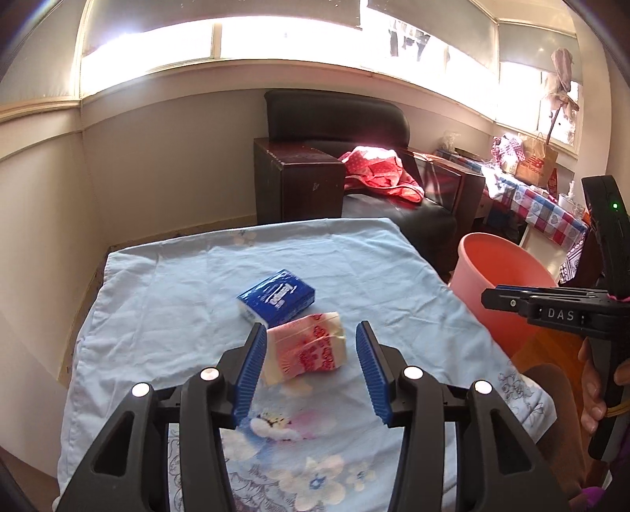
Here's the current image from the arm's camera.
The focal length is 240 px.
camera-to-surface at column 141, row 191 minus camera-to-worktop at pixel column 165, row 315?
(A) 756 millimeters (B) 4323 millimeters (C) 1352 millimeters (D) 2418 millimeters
(A) 756 millimeters
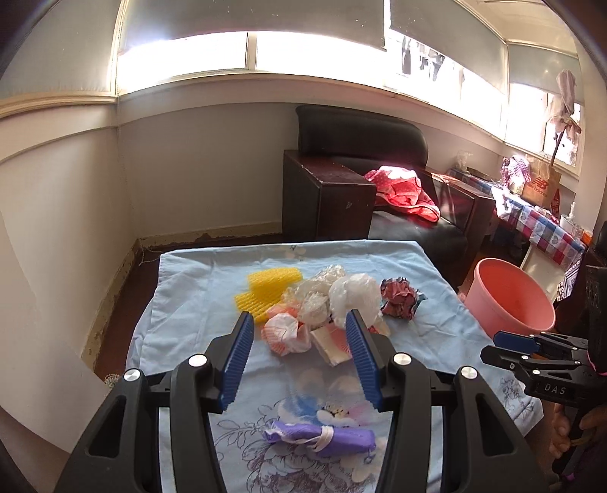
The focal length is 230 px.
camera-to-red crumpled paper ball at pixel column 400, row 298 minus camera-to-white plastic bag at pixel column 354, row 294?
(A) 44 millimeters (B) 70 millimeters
(B) 70 millimeters
